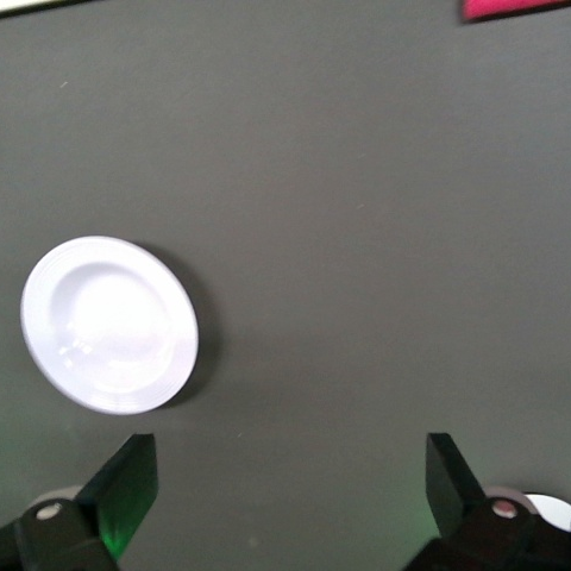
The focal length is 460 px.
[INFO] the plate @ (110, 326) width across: 22.1 cm
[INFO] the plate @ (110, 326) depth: 56.9 cm
